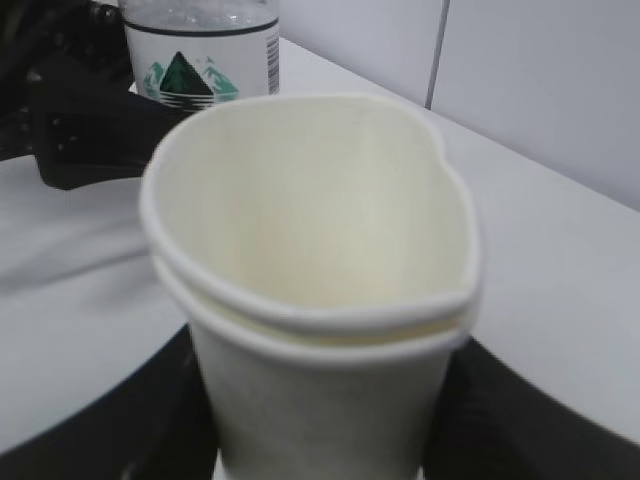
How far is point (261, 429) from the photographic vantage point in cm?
8.1

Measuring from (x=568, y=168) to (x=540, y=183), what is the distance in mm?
47

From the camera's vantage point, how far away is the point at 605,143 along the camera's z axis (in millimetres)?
364

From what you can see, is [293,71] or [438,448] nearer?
[438,448]

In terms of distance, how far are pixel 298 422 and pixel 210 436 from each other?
0.095ft

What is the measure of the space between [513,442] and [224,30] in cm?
17.2

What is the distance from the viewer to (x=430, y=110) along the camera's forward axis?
0.49 metres

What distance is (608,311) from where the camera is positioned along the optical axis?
0.832ft

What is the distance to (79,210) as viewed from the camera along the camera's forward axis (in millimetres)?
317

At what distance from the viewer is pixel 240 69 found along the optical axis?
199 millimetres

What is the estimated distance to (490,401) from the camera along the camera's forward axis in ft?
0.24

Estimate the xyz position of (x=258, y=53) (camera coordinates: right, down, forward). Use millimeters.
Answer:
(-26, -69, 202)

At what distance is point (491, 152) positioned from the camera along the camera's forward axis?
0.41 metres

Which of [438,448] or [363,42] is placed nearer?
[438,448]

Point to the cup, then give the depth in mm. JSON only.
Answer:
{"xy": [311, 231], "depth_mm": 124}

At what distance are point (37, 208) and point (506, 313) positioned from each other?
0.958 ft

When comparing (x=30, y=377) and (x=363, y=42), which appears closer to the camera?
(x=30, y=377)

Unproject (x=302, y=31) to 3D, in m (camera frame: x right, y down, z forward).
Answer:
(-0.026, -0.251, 0.650)
